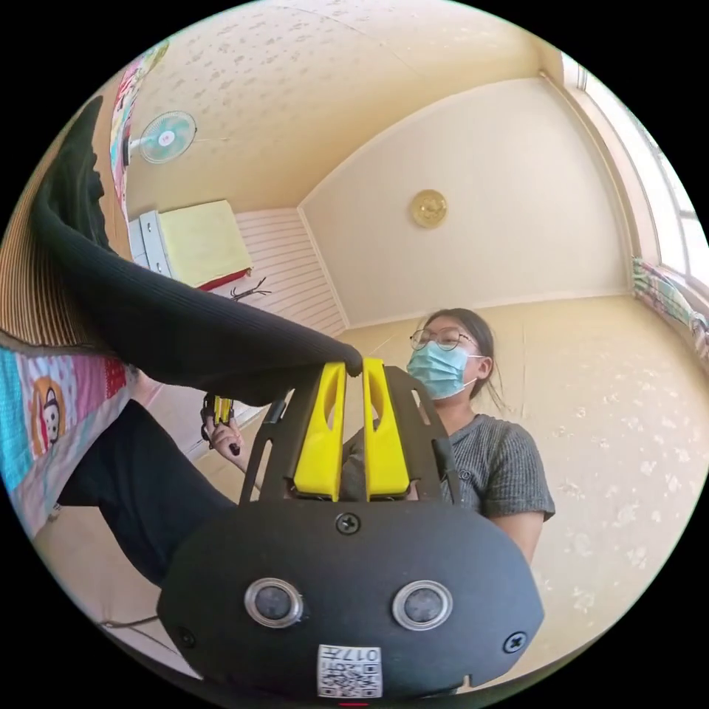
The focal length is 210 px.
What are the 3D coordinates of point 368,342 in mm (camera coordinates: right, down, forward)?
(144, -236, 2560)

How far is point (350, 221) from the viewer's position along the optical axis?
8.701 ft

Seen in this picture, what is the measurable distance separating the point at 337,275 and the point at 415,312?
1.499 m

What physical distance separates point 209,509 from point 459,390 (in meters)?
0.568

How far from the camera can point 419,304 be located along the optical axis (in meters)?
2.673

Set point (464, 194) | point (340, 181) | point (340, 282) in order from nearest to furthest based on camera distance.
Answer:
point (464, 194)
point (340, 181)
point (340, 282)

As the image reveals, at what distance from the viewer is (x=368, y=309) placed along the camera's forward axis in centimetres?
330.5

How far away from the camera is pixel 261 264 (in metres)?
2.631

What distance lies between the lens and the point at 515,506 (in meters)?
0.221

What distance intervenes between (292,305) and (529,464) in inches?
125.92

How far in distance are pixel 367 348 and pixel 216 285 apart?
78.05 inches

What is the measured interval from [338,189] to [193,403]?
137.27 inches

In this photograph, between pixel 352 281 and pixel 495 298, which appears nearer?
pixel 495 298

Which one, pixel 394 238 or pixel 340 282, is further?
pixel 340 282

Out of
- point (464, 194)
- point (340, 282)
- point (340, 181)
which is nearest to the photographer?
point (464, 194)

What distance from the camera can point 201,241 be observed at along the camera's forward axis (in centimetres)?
171.7

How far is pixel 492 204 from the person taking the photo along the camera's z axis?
1.481 m

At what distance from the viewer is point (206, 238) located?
69.06 inches

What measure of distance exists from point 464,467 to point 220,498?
1.572 feet

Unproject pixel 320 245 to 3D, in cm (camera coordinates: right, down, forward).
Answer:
(-61.3, -199.4, 324.8)

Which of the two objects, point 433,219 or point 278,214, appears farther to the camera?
point 278,214

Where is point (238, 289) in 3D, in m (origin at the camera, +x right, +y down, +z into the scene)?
(-1.548, -0.937, 2.387)

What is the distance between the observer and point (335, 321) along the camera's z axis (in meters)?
3.637
